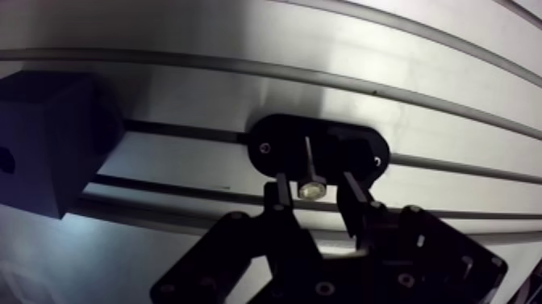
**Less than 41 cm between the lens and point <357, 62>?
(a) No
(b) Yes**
(b) Yes

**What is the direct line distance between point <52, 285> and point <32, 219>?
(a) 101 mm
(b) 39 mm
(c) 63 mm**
(a) 101 mm

